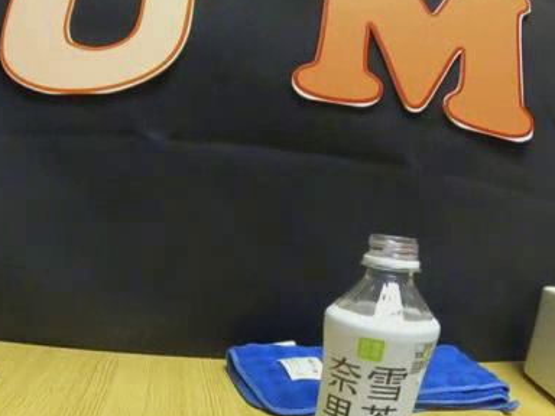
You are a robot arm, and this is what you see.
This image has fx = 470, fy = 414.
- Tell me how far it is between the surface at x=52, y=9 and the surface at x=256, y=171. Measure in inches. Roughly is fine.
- Best guess: 14 in.
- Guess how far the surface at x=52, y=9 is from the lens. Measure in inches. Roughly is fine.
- That's 20 in.
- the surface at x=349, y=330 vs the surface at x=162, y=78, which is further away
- The farther one is the surface at x=162, y=78.
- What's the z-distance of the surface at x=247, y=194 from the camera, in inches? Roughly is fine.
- That's 21 in.
